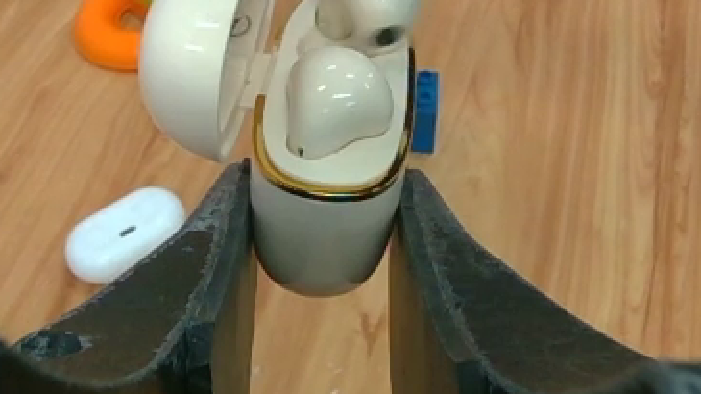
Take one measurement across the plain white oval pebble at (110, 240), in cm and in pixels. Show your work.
True size: about 6.7 cm
Endpoints: (71, 270), (174, 192)
Apparent size = sqrt((174 - 71)^2 + (270 - 192)^2) = 129 px
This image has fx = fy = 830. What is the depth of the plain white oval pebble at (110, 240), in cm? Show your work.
Depth = focal length * true size / apparent size = 830 * 6.7 / 129 = 43.1 cm
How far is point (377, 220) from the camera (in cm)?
11.5
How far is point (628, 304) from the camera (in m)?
0.433
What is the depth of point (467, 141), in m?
0.508
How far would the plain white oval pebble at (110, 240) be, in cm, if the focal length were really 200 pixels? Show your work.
Depth = focal length * true size / apparent size = 200 * 6.7 / 129 = 10.4 cm
